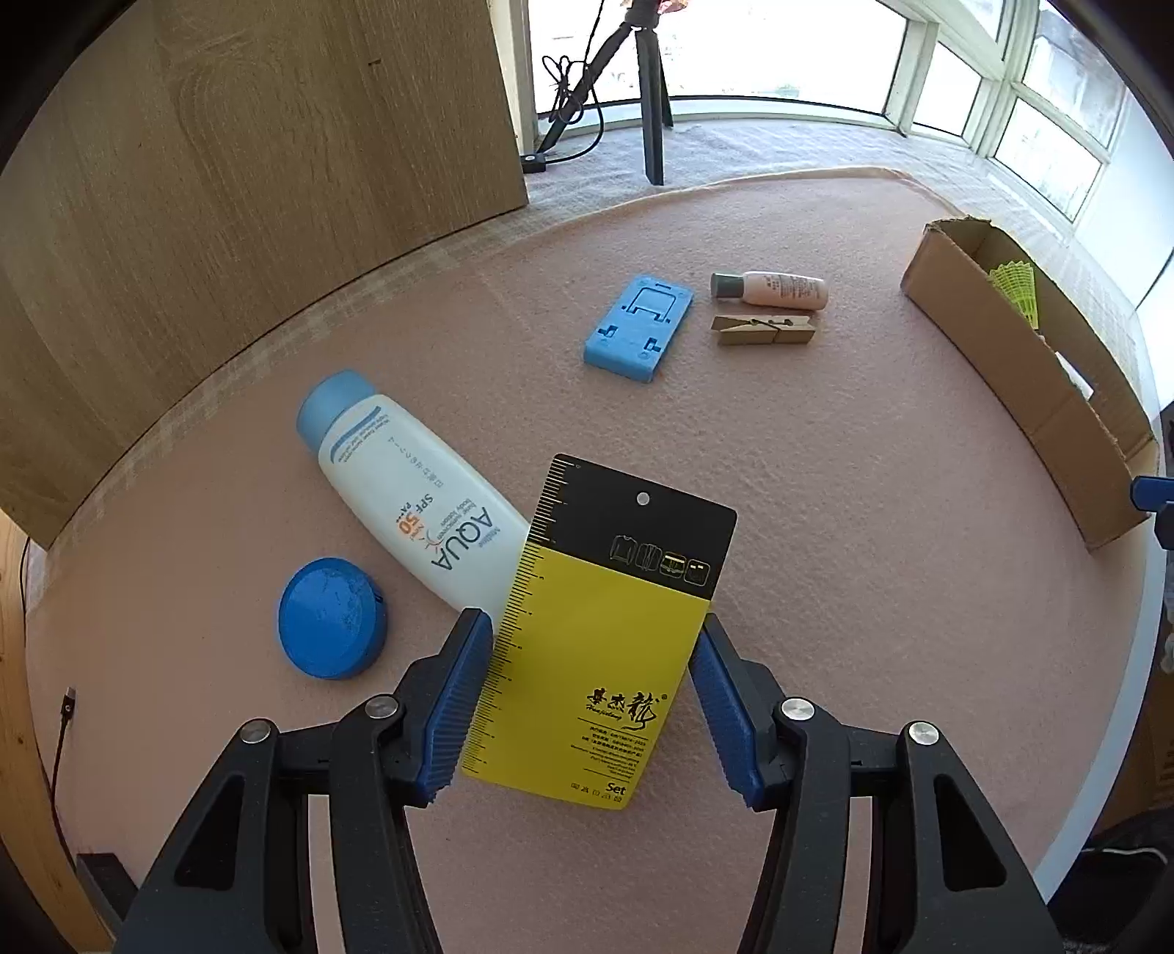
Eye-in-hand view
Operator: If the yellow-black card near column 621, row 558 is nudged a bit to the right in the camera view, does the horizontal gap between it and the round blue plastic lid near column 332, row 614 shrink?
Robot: no
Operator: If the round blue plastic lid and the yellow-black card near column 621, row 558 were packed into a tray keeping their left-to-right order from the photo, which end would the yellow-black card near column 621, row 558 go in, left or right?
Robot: right
